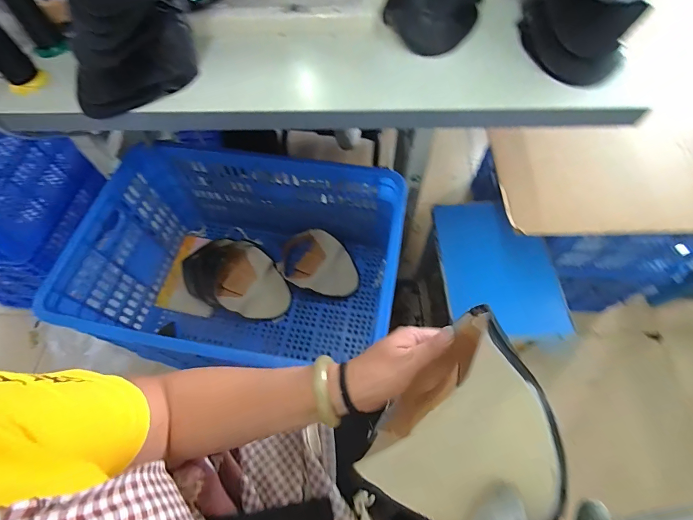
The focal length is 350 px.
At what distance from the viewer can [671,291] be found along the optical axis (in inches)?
41.58

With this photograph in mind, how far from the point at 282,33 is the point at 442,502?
27.89 inches

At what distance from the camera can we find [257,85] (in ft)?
2.211

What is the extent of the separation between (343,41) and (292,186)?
297 millimetres

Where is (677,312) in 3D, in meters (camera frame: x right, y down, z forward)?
(1.040, 0.166, 1.088)

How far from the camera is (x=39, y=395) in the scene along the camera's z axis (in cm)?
22.4

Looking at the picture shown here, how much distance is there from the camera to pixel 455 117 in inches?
21.01

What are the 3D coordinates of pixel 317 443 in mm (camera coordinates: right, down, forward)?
(-33, 214, 404)

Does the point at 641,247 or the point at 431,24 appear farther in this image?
the point at 641,247

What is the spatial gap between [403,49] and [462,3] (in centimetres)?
17.0

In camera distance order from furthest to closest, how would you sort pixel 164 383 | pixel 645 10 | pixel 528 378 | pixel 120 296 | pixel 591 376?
1. pixel 591 376
2. pixel 120 296
3. pixel 645 10
4. pixel 164 383
5. pixel 528 378

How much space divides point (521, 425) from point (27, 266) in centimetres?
110.5

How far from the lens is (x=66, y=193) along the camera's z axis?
944 millimetres

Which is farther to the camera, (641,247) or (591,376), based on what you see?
(591,376)

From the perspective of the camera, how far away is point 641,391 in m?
1.038

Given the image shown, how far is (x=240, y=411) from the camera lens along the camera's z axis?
0.343 meters

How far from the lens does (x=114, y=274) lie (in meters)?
0.722

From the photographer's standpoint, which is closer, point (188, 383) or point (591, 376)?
point (188, 383)

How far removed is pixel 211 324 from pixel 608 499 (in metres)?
0.957

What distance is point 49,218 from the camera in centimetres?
91.7

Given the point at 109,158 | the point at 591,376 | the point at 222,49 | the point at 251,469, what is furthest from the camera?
the point at 591,376

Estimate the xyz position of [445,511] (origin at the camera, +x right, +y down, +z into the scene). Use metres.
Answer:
(0.074, 0.188, 0.260)

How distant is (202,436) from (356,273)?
22.11 inches
